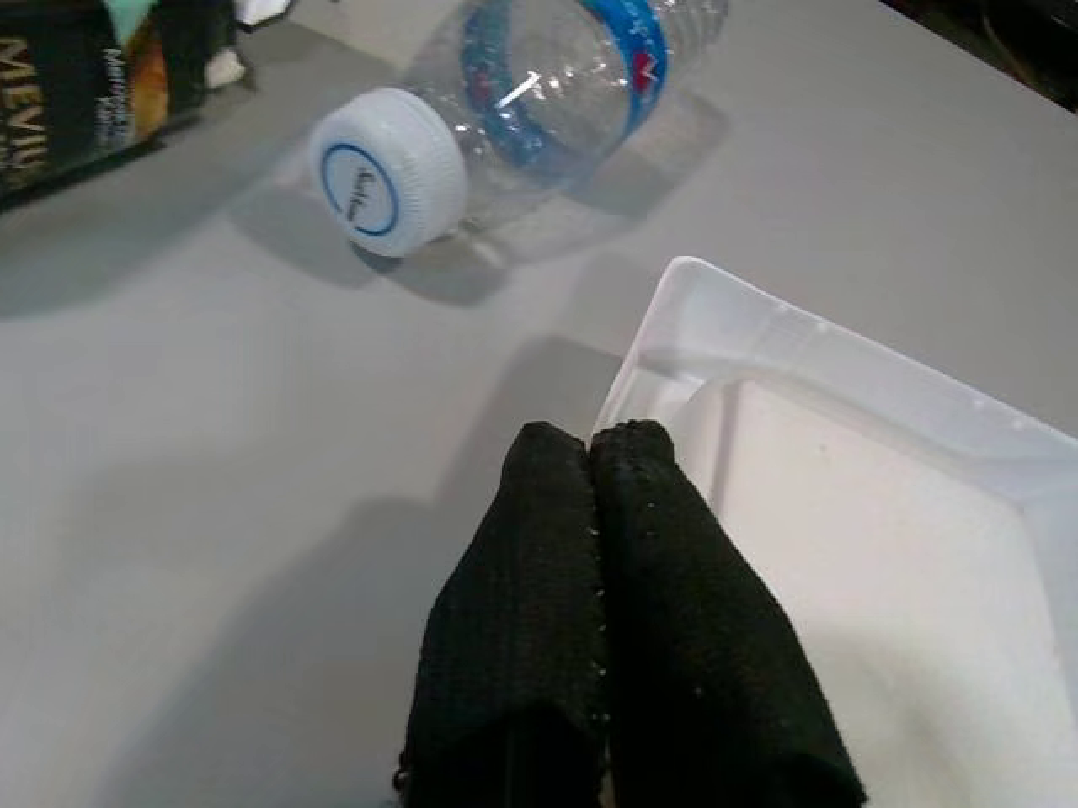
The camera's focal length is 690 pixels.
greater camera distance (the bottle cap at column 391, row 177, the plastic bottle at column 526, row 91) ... the plastic bottle
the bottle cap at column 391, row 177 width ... 33 mm
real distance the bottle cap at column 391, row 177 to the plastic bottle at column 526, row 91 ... 48 mm
